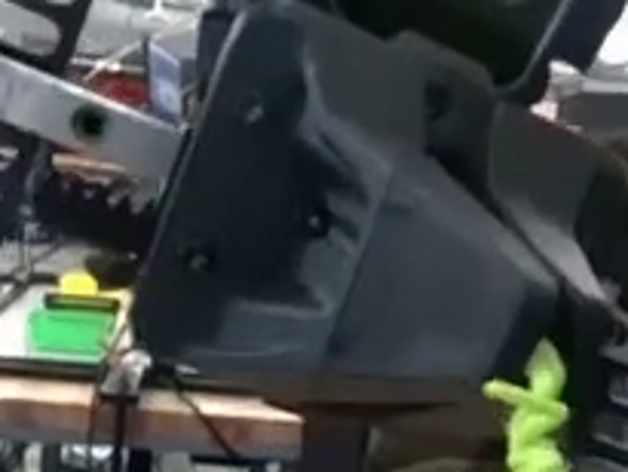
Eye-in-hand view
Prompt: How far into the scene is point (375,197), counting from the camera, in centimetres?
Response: Close to 13.8 centimetres.

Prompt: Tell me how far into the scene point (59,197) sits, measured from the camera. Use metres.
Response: Maybe 0.178 metres.

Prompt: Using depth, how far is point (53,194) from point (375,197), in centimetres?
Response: Looks like 6.5 centimetres.

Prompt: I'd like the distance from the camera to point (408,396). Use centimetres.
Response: The camera is 12.3 centimetres from point (408,396).

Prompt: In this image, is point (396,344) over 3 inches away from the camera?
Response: Yes.

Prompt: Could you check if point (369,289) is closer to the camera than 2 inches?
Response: No.

